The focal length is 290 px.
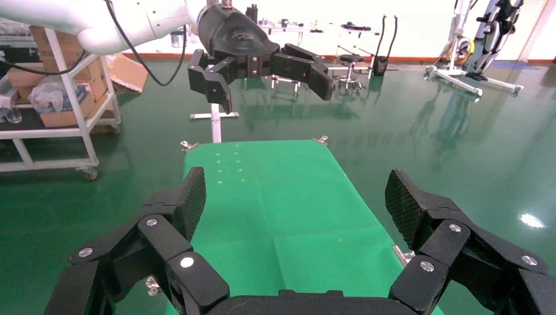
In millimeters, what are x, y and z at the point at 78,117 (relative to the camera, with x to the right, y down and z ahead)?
(-1051, -227, 1477)

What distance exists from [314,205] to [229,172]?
1.088 ft

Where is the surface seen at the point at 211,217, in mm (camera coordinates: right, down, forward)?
(-197, 164, 822)

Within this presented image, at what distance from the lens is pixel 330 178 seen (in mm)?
968

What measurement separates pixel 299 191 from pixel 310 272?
0.927 feet

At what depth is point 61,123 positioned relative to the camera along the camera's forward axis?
59.94 inches

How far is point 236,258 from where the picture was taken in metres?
0.710

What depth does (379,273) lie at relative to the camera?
669mm

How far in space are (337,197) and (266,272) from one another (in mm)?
335

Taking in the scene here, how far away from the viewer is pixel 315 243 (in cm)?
74.8

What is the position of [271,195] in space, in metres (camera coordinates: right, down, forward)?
(-0.028, 0.108, 0.896)

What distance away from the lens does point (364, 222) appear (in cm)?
80.4

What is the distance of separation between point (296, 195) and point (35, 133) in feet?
4.762

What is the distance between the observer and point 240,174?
998 mm

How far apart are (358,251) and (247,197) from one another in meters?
0.364

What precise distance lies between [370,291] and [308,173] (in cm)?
44.7

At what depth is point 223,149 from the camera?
113.9 centimetres

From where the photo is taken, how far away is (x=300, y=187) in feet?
3.041
